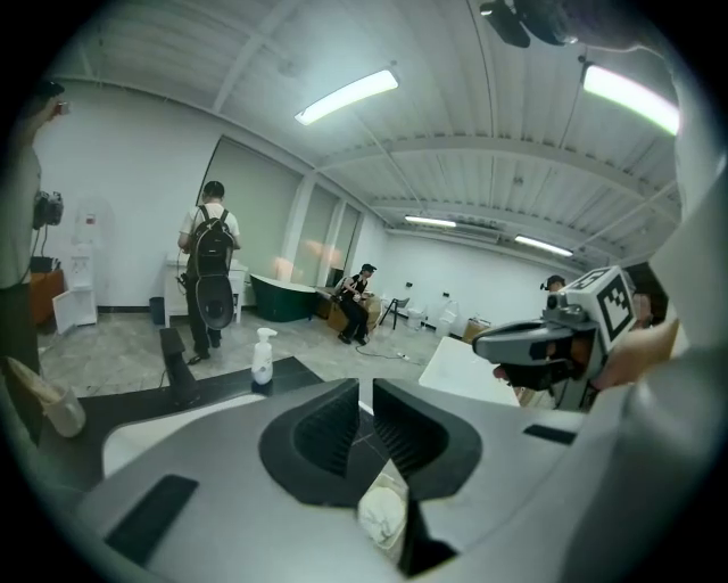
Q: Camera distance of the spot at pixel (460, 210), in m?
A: Estimated at 2.880 metres.
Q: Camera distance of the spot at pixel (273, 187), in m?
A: Estimated at 2.436 metres.
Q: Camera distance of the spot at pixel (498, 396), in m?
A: Estimated at 1.083 metres.
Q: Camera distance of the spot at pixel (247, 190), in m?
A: Estimated at 2.116 metres.
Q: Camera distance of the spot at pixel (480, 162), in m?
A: Estimated at 1.649 metres.
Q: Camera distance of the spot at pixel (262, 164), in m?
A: Estimated at 2.125 metres.
